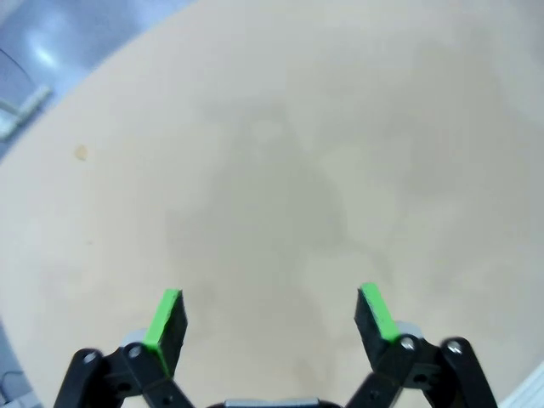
* **camera-nearest of point (58, 103) and point (444, 133):** point (444, 133)
* **lens-to-point (61, 268) distance:** 29.0 cm
* **distance from camera to point (357, 359):** 25.2 cm
* **point (88, 163) observed depth:** 30.0 cm
* **point (26, 350) observed depth:** 28.5 cm
* **distance between point (26, 350) and point (68, 118):** 31.1 cm
* **point (68, 118) z distance from camera:** 31.2 cm
